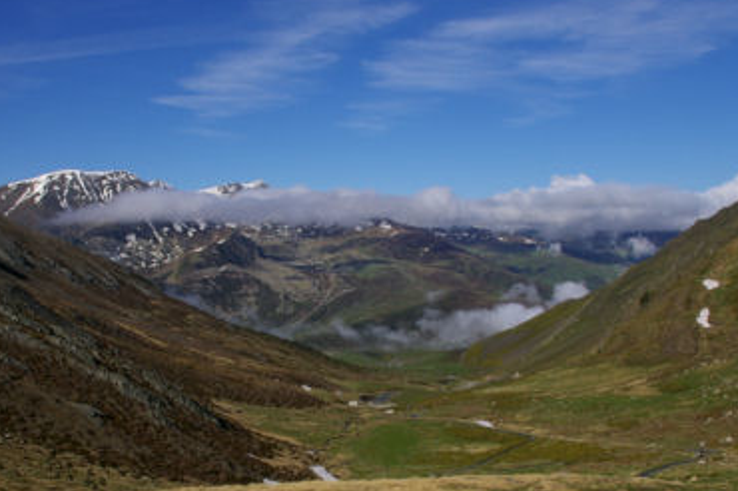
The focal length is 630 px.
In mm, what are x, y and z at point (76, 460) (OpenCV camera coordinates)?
(-25324, 18540, 51506)

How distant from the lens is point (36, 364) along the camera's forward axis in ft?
216

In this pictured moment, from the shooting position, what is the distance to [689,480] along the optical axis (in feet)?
192

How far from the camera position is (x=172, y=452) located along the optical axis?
6440 cm

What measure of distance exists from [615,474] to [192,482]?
4411cm

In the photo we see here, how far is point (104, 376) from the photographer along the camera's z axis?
241ft

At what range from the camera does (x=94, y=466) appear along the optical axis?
171 feet

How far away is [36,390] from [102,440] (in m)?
8.73

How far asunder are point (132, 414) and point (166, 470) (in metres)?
12.4

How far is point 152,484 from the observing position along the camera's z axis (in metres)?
52.2

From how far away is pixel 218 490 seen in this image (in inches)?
1629

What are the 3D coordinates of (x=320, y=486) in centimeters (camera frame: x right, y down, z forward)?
(-356, 1733, 4404)

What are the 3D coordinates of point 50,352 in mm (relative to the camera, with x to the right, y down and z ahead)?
(-37355, 12501, 70660)

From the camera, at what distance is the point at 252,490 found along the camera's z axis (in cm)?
4060

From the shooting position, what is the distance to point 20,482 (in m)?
40.9
